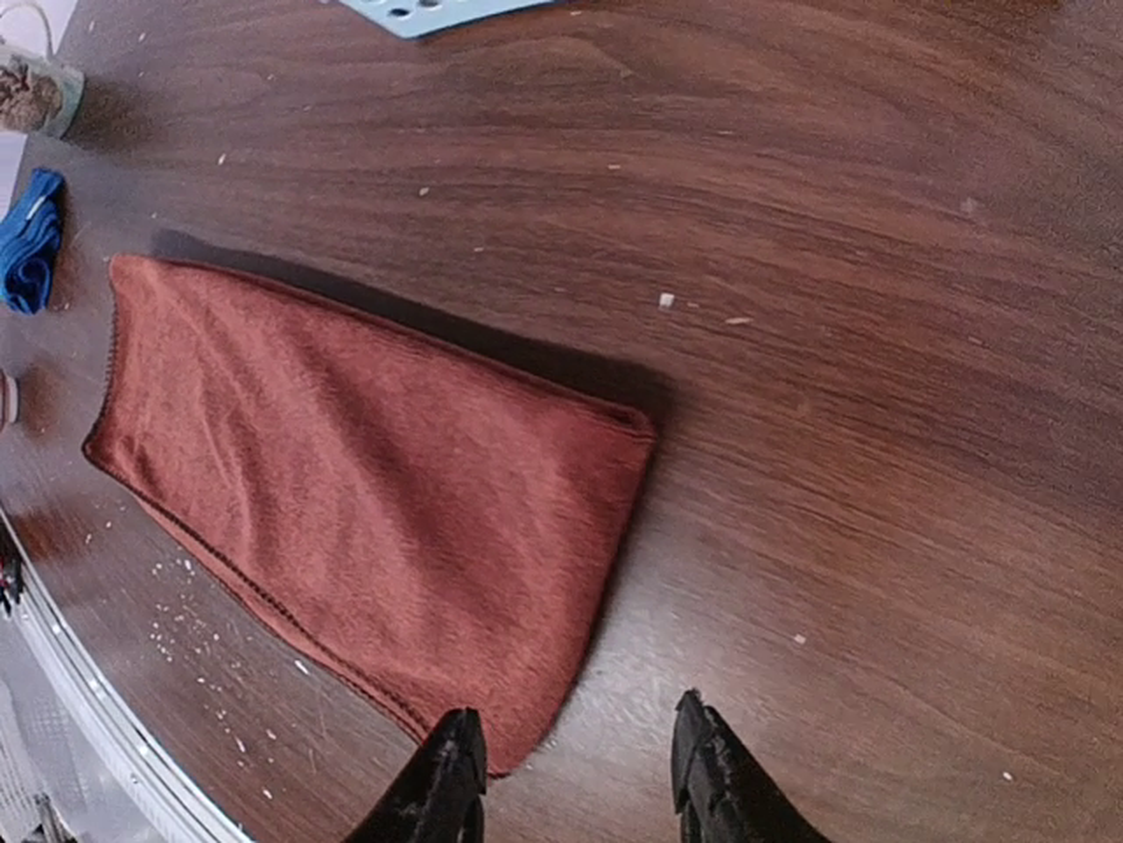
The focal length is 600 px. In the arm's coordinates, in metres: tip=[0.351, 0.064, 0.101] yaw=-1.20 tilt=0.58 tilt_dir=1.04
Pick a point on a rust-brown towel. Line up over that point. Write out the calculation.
Rust-brown towel: at (414, 504)
Where the gripper would land: (691, 600)
Offset right in the picture ≈ -0.097 m
Offset up in the picture ≈ 0.028 m
Picture right, in the arm's axes = (cos(yaw), sin(yaw)) = (cos(-1.20), sin(-1.20)) = (0.362, -0.932)
Picture up, in the arm's axes = (-sin(yaw), cos(yaw)) = (0.932, 0.362)
Move = offset right · picture right + offset up · picture up = -0.097 · (0.362, -0.932) + 0.028 · (0.932, 0.362) = (-0.009, 0.101) m
New position = tip + move = (0.351, 0.064) + (-0.009, 0.101) = (0.342, 0.165) m
Distance to move = √((-0.009)² + 0.101²) = 0.101 m
Already lined up (within 0.02 m)? 0.101 ≥ 0.02, so no
